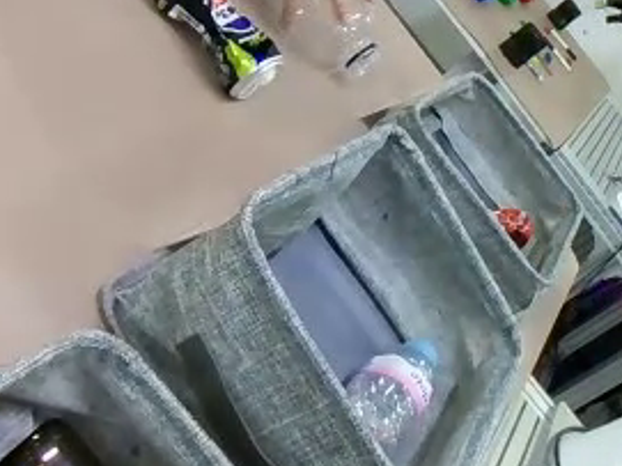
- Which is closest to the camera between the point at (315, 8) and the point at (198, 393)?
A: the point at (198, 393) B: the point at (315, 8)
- A
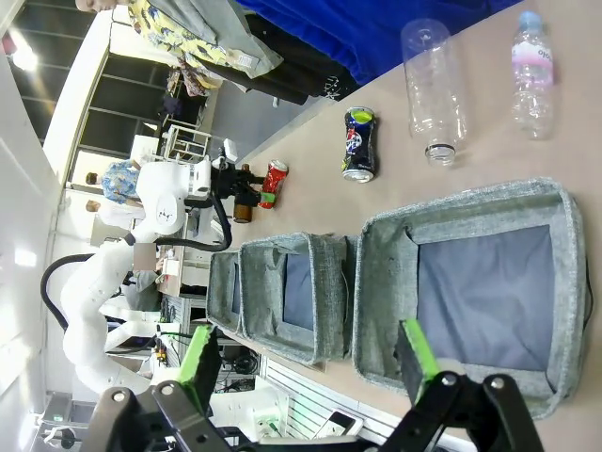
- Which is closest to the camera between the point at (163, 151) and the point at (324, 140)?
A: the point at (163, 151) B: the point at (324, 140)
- B
